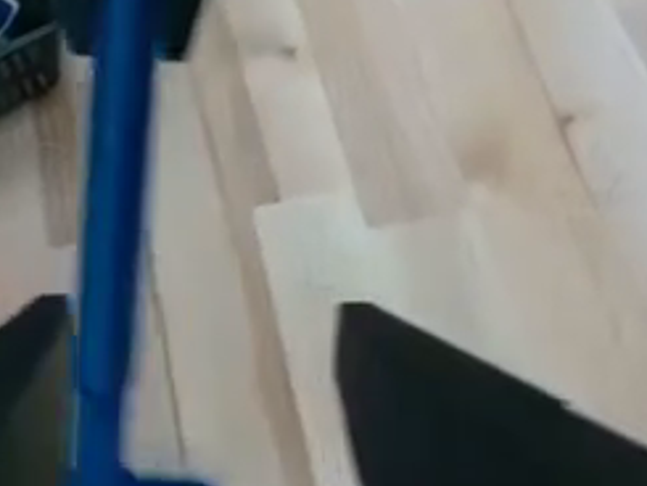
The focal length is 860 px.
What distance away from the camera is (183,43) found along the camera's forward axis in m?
0.13

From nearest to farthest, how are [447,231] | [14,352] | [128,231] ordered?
[14,352]
[128,231]
[447,231]

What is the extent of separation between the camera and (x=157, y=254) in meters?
0.35

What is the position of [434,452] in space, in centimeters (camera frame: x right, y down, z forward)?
(1.0, 1.9, 8.5)

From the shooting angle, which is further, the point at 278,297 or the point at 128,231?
the point at 278,297

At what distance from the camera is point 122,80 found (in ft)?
0.39

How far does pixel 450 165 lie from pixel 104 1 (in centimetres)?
26.7

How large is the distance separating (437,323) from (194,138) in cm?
12.7

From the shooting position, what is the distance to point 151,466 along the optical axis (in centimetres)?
31.5

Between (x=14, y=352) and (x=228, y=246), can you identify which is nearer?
(x=14, y=352)

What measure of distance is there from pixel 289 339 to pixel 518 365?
0.272 feet

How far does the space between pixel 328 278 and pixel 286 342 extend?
1.23 inches

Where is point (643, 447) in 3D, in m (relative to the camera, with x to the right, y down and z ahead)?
(0.025, 0.016, 0.077)

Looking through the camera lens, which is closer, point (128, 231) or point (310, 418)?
point (128, 231)

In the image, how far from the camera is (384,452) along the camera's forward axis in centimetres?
9.5

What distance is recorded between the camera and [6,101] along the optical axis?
1.186 feet

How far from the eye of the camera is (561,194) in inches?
14.54

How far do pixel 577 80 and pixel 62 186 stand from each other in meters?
0.23

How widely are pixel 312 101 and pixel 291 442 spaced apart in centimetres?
14.9

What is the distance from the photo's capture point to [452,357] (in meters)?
0.09

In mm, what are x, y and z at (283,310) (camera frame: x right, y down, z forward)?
(-17, 26, 343)

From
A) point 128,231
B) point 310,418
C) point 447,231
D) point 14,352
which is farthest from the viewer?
point 447,231

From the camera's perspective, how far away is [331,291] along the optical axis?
347 mm
